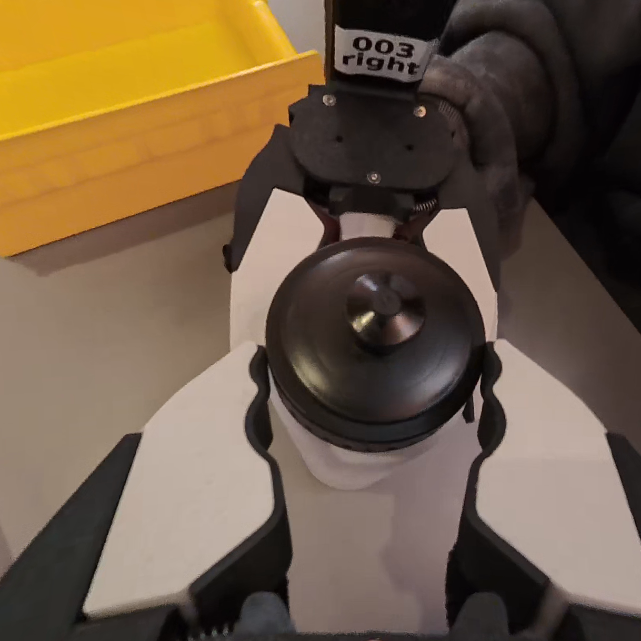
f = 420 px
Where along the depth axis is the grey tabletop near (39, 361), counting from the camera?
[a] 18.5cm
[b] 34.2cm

b

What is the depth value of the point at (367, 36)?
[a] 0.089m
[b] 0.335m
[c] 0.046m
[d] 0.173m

d

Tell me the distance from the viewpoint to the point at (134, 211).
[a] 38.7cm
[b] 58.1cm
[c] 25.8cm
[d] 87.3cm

a

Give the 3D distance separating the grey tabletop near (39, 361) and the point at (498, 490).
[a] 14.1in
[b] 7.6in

a

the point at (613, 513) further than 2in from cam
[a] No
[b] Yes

b

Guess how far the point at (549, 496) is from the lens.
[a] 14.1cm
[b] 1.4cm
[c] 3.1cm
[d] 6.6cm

d

